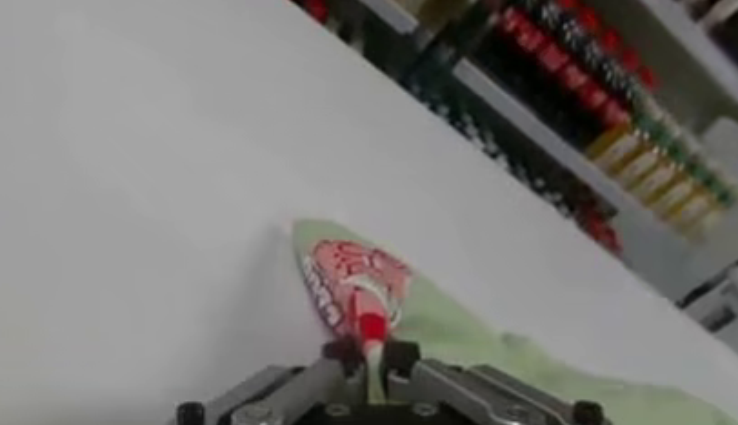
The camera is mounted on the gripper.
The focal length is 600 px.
Which sits closer to the camera, the spot at [602, 362] or the spot at [119, 206], in this frame?
The spot at [119, 206] is closest.
Which sits closer to the camera, the spot at [689, 222] or the spot at [180, 148], in this frame?
The spot at [180, 148] is closest.
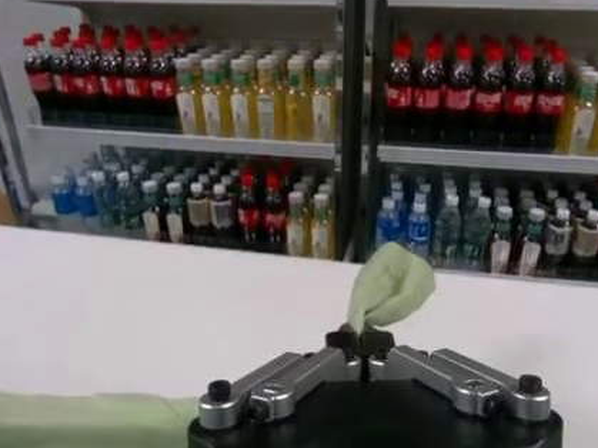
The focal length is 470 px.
Which sits closer to the camera, the spot at [493, 253] or the spot at [32, 364], in this frame?
The spot at [32, 364] is closest.
Which sits closer to the camera, the spot at [376, 221] or the spot at [521, 92], in this frame?
The spot at [521, 92] is closest.
